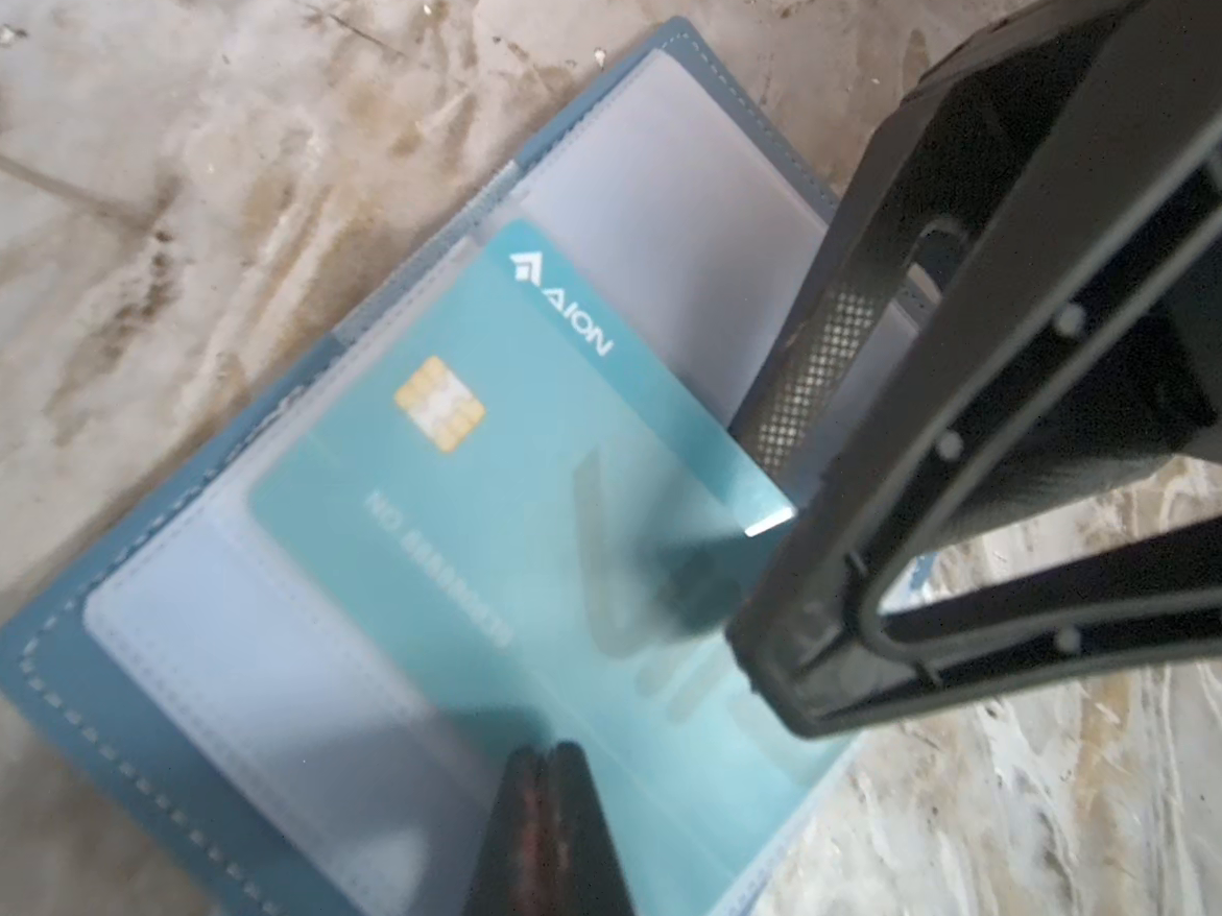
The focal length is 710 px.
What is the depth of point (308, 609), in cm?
9.4
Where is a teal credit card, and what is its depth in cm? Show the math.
Location: (519, 501)
Opposite edges: (379, 358), (805, 795)
Apparent size = sqrt((805 - 379)^2 + (795 - 358)^2) = 610 px
Physical size ≈ 8.9 cm
Distance = focal length * physical size / apparent size = 710 * 8.9 / 610 = 10.4 cm
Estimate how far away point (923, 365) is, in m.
0.076
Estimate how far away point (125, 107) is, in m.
0.112
